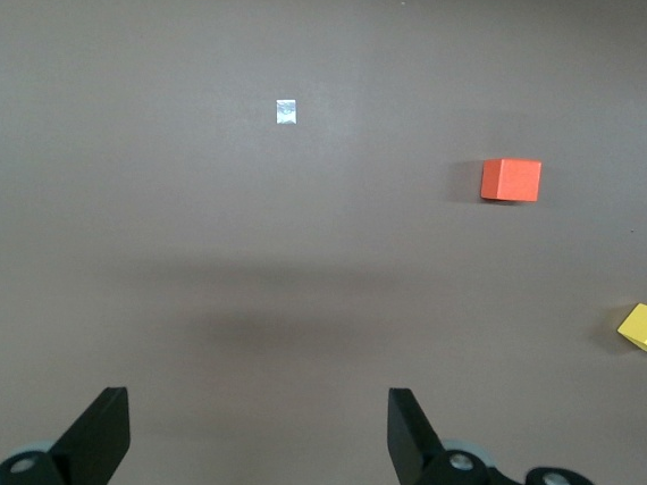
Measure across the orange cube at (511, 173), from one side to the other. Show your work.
Physical size ≈ 5.1 cm
Edges: (509, 200), (513, 157)
Size in the image = √((513 - 509)² + (200 - 157)²) = 43 px
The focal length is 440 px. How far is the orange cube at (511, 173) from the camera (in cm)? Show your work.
Depth = focal length × physical size / size in the image = 440 × 5.1 / 43 = 52.2 cm
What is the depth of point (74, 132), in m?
0.56
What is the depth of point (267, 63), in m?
0.55
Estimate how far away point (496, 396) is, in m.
0.61
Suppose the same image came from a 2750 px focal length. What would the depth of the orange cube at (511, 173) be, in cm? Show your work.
Depth = focal length × physical size / size in the image = 2750 × 5.1 / 43 = 326.2 cm
